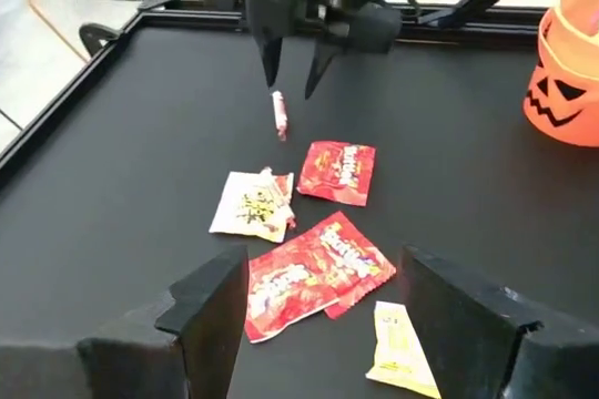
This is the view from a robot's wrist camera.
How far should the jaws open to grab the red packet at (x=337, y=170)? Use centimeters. 7.3cm
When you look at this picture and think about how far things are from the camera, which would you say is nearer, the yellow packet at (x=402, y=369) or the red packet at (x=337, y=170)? The yellow packet
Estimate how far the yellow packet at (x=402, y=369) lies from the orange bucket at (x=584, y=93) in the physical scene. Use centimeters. 30.8cm
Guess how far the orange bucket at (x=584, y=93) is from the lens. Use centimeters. 33.6cm
